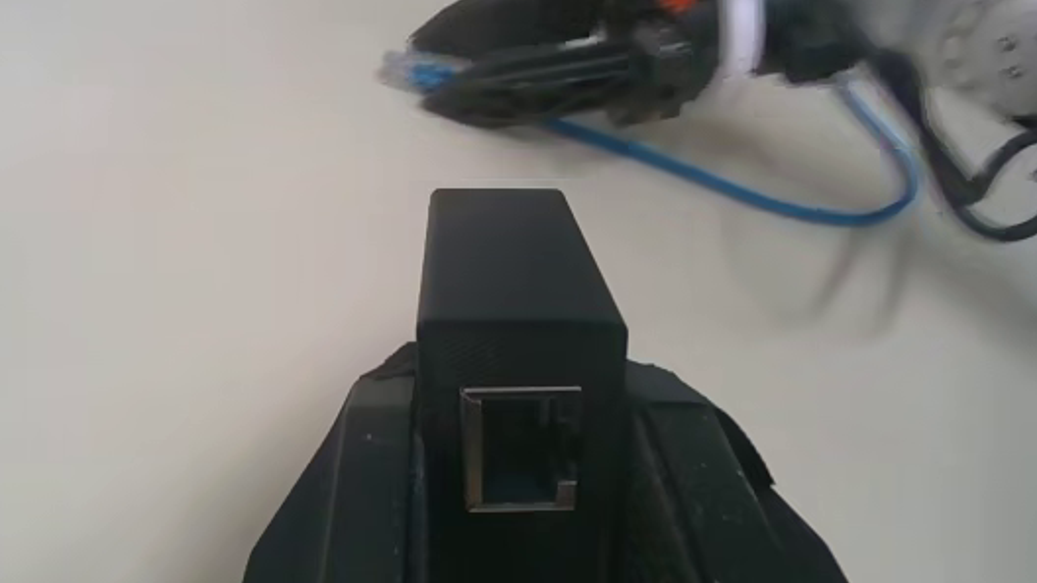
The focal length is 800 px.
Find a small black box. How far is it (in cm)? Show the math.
Pixel: (519, 407)
Opposite edges: (426, 472), (618, 468)
Span in pixels = √((618 - 426)² + (472 - 468)²) = 192 px
Physical span ≈ 1.8 cm
Distance from the camera = focal length · physical span / span in pixels = 800 · 1.8 / 192 = 7.5 cm
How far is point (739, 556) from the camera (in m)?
0.061
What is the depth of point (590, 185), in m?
0.294
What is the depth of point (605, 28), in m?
0.285
